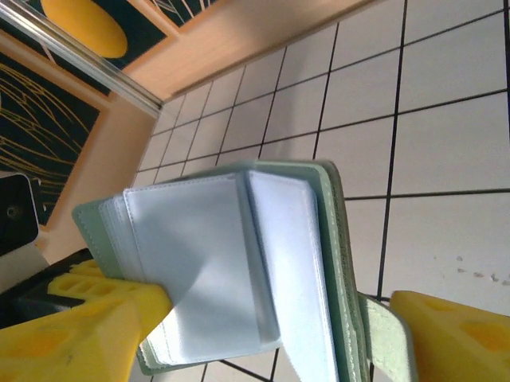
### Is the closing strap near (384,343)'s center x pixel coordinate less than the pale bluish inner sleeves near (199,270)'s?
no

### To switch this shot from landscape to portrait, suppose you rotate it a quarter turn to the right, clockwise. Would the pale bluish inner sleeves near (199,270) then sit below or above the closing strap near (384,343)?
above

